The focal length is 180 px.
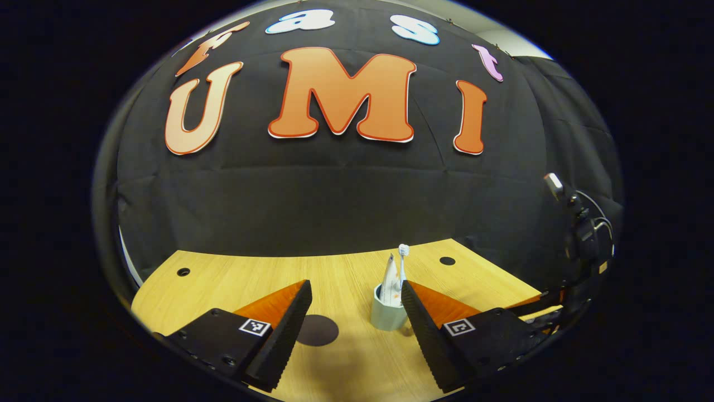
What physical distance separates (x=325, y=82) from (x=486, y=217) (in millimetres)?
846

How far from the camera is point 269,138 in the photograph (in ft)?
1.211

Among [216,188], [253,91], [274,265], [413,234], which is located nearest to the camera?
[253,91]

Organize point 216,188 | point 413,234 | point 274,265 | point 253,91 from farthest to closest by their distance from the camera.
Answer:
point 413,234
point 274,265
point 216,188
point 253,91

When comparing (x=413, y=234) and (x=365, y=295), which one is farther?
(x=413, y=234)

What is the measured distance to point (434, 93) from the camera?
410 millimetres

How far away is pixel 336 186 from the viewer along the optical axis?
457mm

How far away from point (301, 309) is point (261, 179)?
0.389 metres

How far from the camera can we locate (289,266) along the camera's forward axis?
1.528ft

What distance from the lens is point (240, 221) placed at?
427 mm

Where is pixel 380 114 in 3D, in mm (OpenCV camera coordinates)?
(62, -266, 405)

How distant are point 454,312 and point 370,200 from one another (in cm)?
42.0

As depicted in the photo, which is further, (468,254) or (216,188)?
(468,254)

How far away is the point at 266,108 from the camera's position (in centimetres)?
33.6

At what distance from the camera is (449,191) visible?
550 mm

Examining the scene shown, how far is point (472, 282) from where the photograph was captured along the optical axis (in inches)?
14.79

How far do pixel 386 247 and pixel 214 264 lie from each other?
57.7 cm

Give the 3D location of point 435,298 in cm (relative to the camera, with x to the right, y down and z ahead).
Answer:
(6.0, 8.0, 10.7)

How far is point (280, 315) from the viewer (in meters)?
0.085

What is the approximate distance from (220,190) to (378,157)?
1.462ft

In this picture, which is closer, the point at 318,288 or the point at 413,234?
the point at 318,288

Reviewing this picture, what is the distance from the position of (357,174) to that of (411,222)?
25.3 cm

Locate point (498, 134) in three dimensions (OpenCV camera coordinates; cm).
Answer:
(60.5, -33.9, 51.7)
